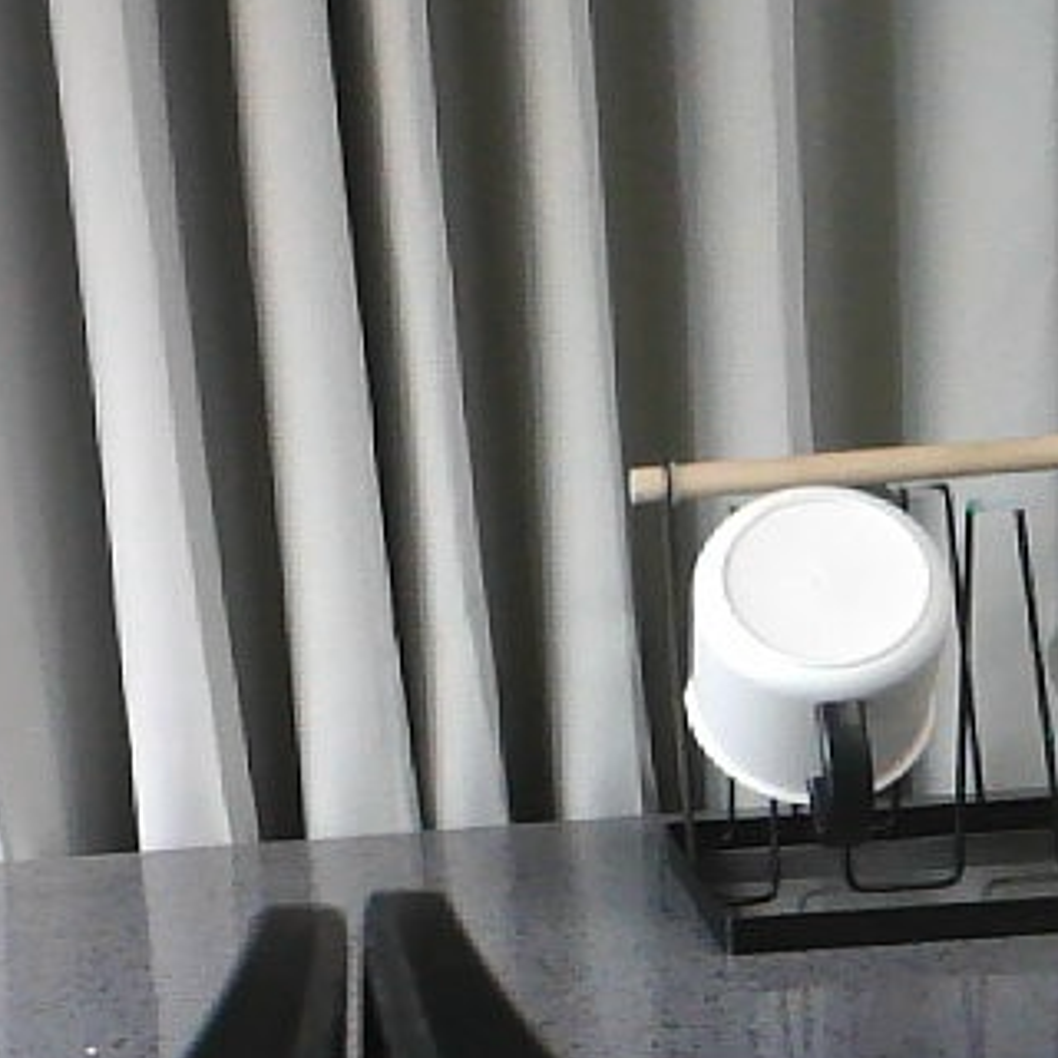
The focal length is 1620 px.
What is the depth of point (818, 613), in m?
0.564
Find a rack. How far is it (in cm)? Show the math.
Position in the image: (967, 864)
Endpoints: (952, 448), (998, 935)
Apparent span = √((998 − 952)² + (935 − 448)²) = 489 px
Physical span ≈ 18.7 cm
Distance from the camera = focal length × physical span ÷ apparent span = 1620 × 18.7 ÷ 489 = 62.0 cm
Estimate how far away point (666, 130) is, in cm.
76.6
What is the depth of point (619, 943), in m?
0.624
